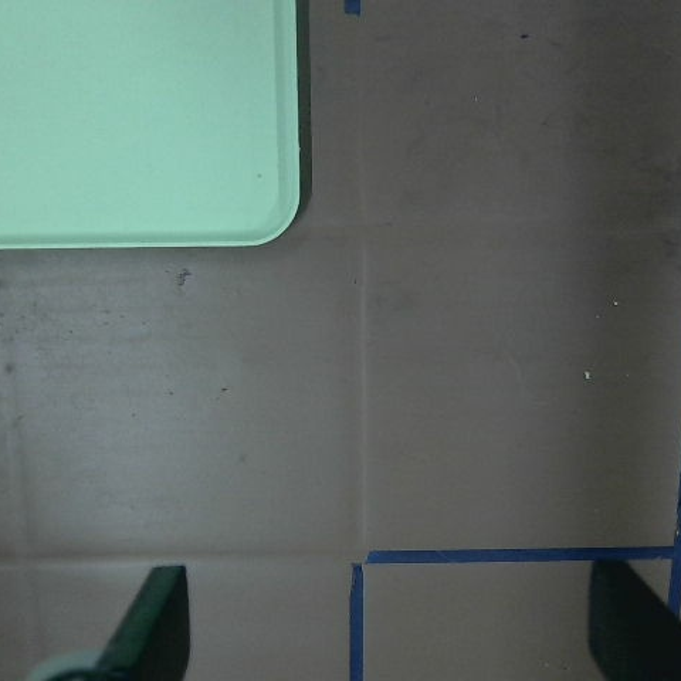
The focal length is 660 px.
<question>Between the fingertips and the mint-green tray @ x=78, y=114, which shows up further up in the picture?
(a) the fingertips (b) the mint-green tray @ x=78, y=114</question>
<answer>b</answer>
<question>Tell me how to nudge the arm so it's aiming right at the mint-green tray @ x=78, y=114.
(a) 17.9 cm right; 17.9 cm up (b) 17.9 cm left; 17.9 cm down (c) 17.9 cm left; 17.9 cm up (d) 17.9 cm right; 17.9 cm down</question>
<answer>c</answer>
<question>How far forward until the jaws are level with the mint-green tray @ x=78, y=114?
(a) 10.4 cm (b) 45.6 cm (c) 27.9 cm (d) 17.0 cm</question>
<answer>c</answer>
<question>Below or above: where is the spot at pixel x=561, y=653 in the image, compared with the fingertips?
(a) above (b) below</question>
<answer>b</answer>
